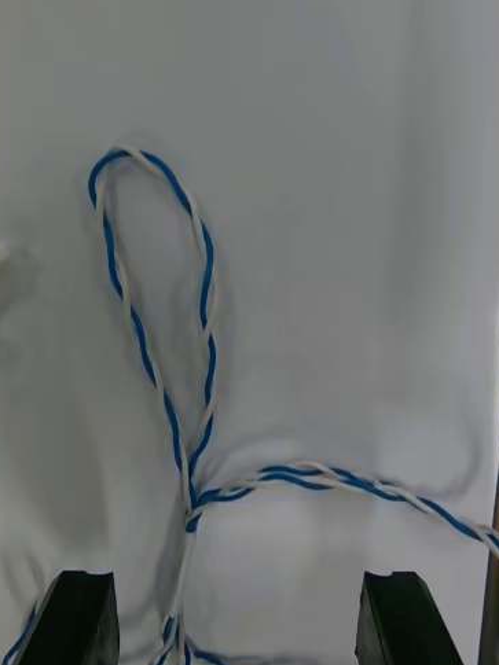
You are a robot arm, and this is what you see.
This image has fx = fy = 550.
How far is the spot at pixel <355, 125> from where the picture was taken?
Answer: 9.0cm
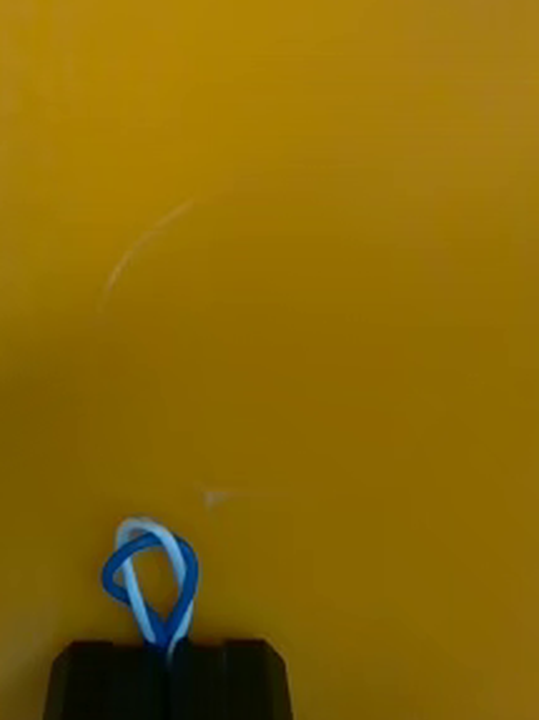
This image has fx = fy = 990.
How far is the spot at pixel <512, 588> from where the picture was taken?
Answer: 10.4cm
